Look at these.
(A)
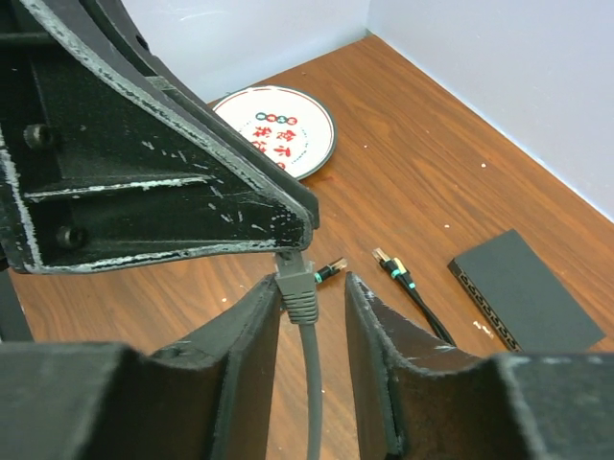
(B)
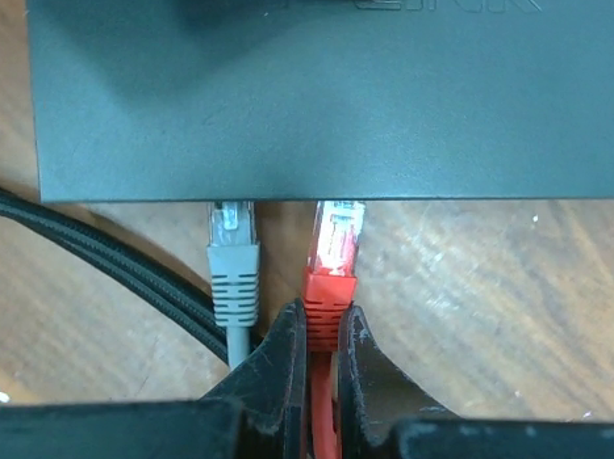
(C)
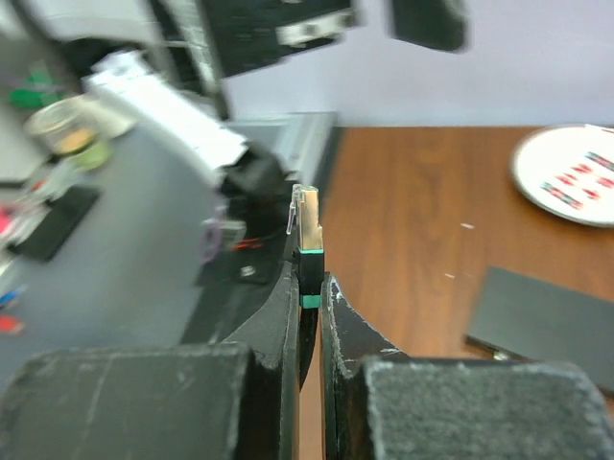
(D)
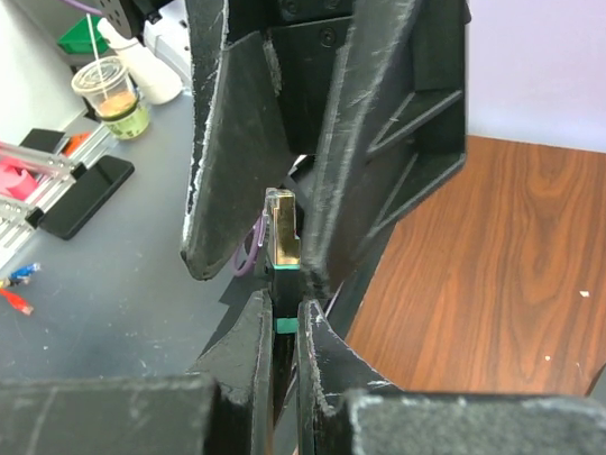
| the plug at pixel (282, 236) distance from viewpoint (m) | 0.13 |
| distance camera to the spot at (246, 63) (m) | 0.14 |
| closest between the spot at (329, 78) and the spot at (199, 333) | spot at (329, 78) |
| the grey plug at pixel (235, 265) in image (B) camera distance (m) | 0.14 |
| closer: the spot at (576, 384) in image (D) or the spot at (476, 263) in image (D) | spot at (576, 384) in image (D) |
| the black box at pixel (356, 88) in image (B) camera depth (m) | 0.12 |
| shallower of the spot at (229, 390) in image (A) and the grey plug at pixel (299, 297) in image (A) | spot at (229, 390) in image (A) |
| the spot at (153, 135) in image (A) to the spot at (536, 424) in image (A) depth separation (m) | 0.08 |
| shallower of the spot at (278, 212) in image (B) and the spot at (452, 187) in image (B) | spot at (452, 187) in image (B) |
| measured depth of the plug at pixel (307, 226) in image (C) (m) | 0.13 |
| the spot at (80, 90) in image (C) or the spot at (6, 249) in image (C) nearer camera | spot at (80, 90) in image (C) |
